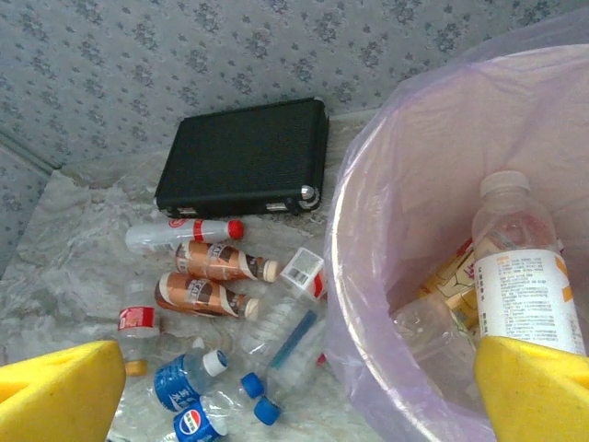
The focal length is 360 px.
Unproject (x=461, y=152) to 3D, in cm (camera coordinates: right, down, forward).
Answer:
(14.4, -6.0, 31.1)

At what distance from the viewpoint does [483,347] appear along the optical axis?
9.1cm

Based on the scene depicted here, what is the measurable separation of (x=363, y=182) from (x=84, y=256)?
2.216 ft

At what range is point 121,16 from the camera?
55.6 cm

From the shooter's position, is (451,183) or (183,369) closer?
(451,183)

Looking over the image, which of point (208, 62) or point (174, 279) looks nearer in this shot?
point (174, 279)

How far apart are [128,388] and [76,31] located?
58.0cm

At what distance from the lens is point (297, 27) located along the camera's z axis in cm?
55.0

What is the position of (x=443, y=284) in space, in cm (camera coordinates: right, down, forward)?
(14.8, 6.4, 36.0)

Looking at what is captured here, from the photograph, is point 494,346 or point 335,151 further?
point 335,151

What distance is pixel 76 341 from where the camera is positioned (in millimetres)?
623

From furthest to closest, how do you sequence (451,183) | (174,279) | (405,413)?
(174,279)
(451,183)
(405,413)

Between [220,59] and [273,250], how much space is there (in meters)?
0.340

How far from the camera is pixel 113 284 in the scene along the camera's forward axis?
0.657 m

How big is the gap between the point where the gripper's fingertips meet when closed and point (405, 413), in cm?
10.3

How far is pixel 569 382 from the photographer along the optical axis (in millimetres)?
66

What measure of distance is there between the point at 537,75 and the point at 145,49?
588 millimetres

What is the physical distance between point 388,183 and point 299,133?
36.3 centimetres

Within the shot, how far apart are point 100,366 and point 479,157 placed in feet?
1.075

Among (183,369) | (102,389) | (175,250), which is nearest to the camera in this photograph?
(102,389)

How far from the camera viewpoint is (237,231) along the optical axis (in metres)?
0.595

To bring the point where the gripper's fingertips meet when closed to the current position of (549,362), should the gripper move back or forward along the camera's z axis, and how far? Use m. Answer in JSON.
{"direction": "back", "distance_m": 0.019}

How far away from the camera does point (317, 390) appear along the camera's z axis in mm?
462

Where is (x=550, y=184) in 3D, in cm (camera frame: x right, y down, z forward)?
(23.6, -3.4, 32.9)

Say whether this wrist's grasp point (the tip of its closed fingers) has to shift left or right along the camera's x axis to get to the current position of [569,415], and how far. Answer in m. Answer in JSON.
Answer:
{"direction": "right", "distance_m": 0.048}

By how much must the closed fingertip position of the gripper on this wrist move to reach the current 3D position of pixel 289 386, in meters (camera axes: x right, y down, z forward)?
(-0.009, 0.176, 0.366)

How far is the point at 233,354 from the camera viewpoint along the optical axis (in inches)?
20.54
